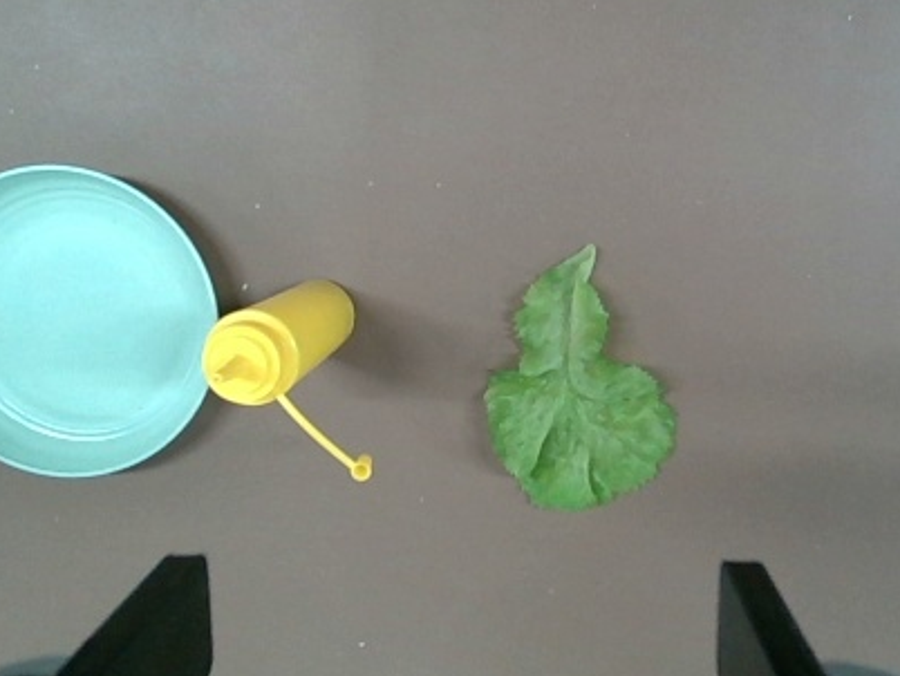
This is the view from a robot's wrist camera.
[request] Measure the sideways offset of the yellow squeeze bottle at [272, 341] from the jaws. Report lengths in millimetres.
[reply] Left 109 mm.
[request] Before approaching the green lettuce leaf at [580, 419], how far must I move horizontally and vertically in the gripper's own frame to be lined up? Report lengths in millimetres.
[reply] Right 47 mm, then down 84 mm.
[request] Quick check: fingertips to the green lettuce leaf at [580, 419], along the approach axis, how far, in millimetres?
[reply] Around 385 mm.
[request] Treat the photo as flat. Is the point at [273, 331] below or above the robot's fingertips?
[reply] Above.
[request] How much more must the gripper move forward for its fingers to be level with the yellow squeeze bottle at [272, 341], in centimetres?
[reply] Around 25.0 cm.
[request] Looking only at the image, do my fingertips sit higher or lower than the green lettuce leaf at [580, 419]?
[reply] Lower.
